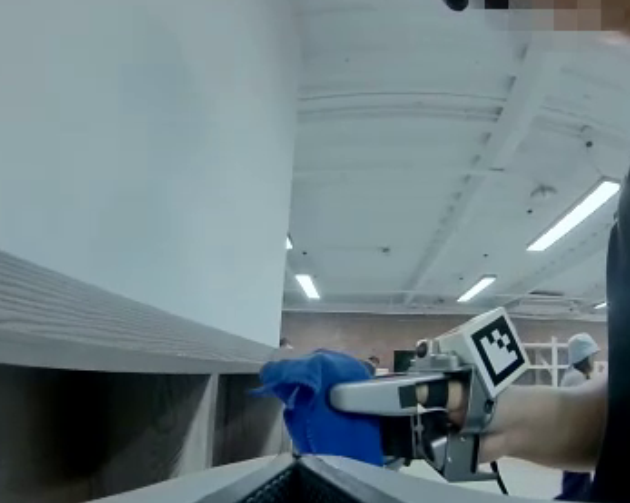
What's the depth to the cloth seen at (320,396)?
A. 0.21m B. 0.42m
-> A
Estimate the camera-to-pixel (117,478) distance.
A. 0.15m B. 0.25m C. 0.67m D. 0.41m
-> A
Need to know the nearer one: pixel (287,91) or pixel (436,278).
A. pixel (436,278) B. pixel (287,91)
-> B
